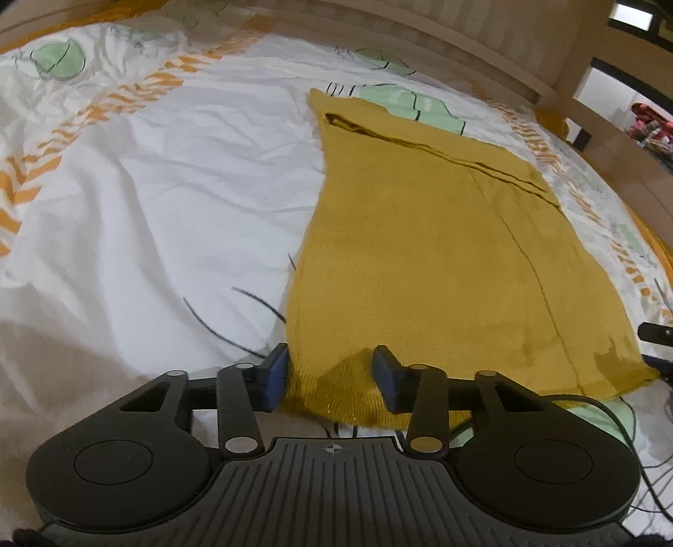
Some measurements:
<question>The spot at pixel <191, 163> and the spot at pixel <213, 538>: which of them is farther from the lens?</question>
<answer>The spot at pixel <191, 163> is farther.</answer>
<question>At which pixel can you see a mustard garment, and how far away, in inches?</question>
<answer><442, 261>, 9 inches</answer>
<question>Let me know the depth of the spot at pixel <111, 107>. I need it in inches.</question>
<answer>Depth: 11 inches.</answer>
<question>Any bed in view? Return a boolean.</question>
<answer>True</answer>
